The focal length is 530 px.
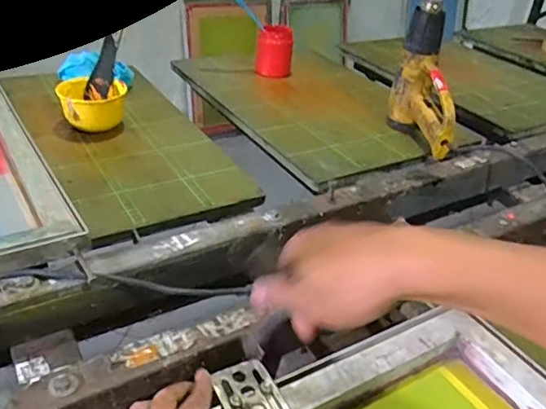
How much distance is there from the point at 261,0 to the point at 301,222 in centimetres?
226.8

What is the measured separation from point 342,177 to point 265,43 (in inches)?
18.63

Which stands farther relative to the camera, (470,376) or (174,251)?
(174,251)

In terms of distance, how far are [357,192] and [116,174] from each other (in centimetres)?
35.6

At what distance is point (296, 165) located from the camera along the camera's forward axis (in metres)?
0.88

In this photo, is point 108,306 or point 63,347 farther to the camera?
point 108,306

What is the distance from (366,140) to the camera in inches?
38.14

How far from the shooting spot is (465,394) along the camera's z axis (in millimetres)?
512

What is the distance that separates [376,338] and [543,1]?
2410 mm

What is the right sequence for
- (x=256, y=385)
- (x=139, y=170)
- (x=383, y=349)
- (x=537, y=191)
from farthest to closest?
(x=537, y=191)
(x=139, y=170)
(x=383, y=349)
(x=256, y=385)

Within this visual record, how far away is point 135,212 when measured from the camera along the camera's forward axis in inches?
28.27

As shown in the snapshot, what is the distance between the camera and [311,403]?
0.47 meters

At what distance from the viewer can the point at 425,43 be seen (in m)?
0.92

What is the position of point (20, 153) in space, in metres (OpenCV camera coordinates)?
(-0.347, -0.070, 0.725)

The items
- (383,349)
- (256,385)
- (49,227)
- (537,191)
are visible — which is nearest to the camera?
(256,385)

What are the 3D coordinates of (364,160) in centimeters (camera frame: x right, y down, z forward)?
(15.4, -7.5, 88.8)

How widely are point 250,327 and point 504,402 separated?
0.832 feet

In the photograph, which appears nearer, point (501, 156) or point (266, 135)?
point (501, 156)

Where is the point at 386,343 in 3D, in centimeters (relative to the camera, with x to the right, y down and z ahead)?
(11.3, 13.8, 52.5)

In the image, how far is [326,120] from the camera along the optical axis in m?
1.06

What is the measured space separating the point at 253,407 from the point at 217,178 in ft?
1.39

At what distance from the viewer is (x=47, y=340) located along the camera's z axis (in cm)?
54.5

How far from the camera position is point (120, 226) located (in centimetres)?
68.8
